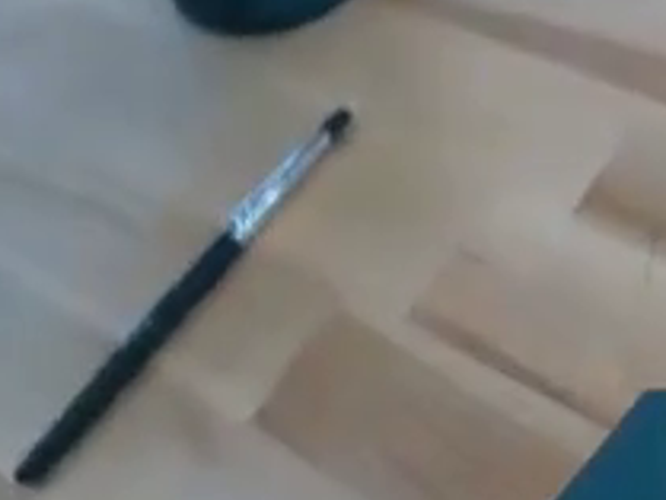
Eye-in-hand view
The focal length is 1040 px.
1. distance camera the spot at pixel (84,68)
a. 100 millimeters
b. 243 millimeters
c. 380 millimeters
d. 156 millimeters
c
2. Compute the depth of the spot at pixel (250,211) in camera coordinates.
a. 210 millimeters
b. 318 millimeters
b
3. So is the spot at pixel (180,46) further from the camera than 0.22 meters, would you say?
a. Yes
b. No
a
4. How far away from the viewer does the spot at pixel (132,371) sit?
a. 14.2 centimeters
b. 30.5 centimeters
b
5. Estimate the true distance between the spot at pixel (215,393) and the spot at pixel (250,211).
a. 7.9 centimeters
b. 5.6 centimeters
b
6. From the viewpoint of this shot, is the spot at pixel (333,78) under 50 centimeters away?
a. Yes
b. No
a
